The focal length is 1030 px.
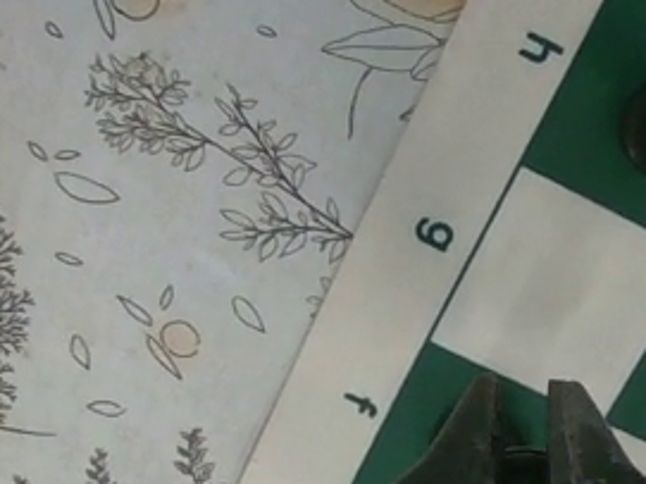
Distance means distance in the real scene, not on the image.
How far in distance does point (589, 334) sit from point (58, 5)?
0.108 m

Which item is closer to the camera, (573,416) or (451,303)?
(573,416)

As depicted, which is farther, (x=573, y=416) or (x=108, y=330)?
(x=108, y=330)

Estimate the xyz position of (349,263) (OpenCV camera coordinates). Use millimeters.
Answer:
(6, 4, 190)

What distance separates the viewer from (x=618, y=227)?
0.178 meters

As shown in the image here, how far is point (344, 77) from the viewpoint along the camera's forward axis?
18.1cm

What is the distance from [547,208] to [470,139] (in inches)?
0.72

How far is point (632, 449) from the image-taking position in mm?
190

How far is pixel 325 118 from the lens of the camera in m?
0.184

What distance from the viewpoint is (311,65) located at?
182 millimetres

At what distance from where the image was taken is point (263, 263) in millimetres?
195

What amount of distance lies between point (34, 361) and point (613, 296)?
0.361 ft

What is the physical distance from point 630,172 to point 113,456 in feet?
0.376

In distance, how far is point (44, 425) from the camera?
0.213m

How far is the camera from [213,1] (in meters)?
0.182

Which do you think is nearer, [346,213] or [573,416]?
[573,416]

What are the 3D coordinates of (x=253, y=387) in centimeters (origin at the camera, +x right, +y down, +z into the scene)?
(-1.2, 2.8, 20.3)

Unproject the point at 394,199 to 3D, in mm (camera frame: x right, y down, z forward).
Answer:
(13, -8, 184)

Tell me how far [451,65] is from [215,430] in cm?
8.5

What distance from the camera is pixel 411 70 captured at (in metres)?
0.178

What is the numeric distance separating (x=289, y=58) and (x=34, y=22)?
0.043 meters
